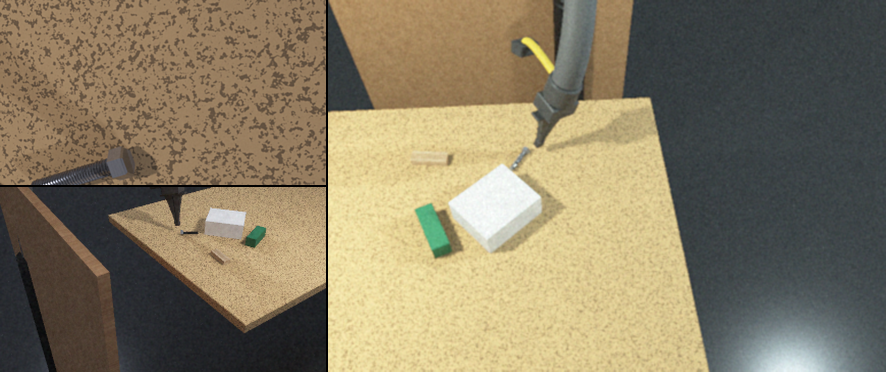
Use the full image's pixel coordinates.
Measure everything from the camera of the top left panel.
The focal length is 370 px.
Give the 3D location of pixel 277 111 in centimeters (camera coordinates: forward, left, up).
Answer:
(18.3, -5.6, -0.9)

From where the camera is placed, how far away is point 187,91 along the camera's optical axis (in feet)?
0.627

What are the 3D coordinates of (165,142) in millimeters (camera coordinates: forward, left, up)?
(198, -1, -27)

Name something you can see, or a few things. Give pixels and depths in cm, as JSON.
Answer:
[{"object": "bolt", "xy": [111, 166], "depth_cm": 18.9}]

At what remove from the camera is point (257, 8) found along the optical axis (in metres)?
0.178

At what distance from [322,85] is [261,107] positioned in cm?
2.9

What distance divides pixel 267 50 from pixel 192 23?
39 millimetres

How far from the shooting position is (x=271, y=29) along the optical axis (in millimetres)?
178

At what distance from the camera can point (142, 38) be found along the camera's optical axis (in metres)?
0.192

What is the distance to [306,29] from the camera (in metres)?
0.175

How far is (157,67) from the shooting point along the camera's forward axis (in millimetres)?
193

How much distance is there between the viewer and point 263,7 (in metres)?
0.178

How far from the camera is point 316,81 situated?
0.582 feet
